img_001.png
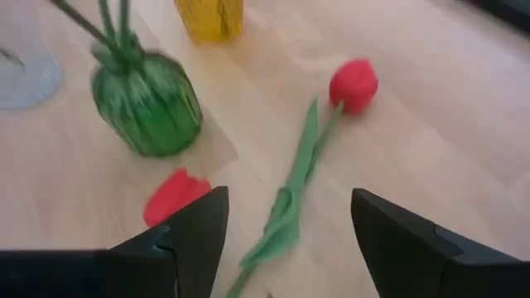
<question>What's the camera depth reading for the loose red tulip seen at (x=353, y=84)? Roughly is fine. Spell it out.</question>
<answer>Twenty centimetres.</answer>
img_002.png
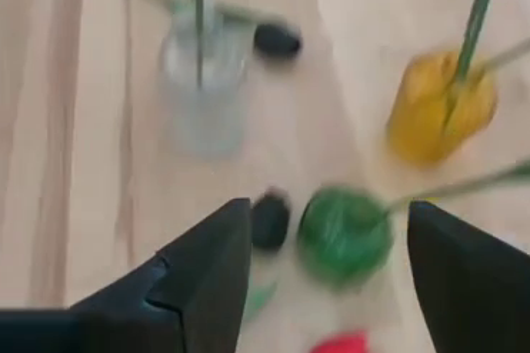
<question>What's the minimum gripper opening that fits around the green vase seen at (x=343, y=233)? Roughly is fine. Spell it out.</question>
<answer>Six centimetres.</answer>
